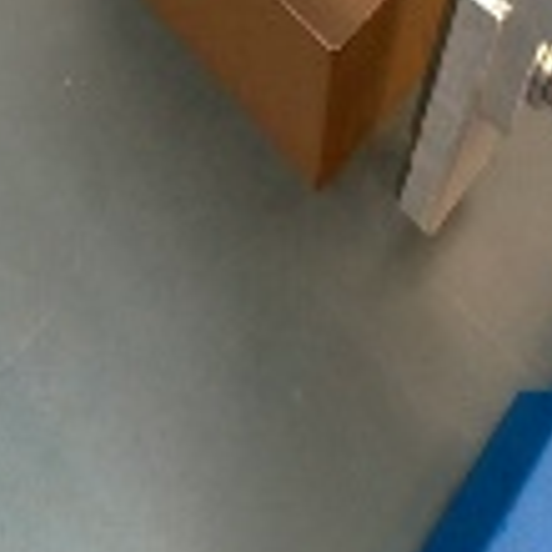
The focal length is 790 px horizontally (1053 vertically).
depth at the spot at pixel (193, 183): 142 mm.
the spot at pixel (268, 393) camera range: 129 mm.
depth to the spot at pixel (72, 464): 123 mm.
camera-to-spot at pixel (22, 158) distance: 142 mm.
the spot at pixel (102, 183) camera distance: 141 mm.
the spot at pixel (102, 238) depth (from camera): 137 mm.
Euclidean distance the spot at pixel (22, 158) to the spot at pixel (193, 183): 32 mm.
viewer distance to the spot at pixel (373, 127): 149 mm.
